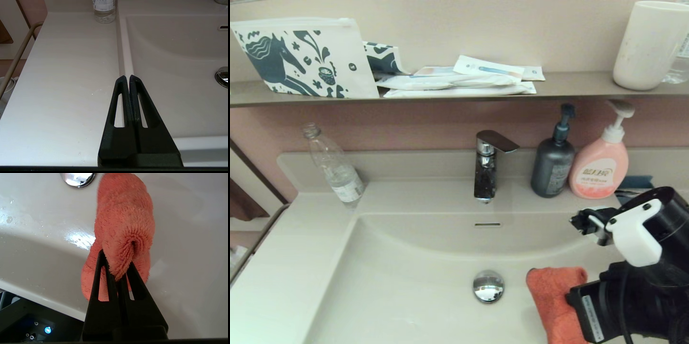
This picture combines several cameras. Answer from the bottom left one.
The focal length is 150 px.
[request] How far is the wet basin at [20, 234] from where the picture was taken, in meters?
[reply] 0.300 meters.
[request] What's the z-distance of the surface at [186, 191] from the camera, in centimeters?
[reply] 23.2 centimeters.
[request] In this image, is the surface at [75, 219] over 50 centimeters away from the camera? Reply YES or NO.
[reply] NO.
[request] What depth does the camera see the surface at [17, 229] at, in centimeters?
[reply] 29.9 centimeters.
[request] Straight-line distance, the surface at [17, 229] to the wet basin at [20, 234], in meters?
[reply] 0.012 meters.
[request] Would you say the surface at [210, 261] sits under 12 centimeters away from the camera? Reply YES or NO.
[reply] NO.
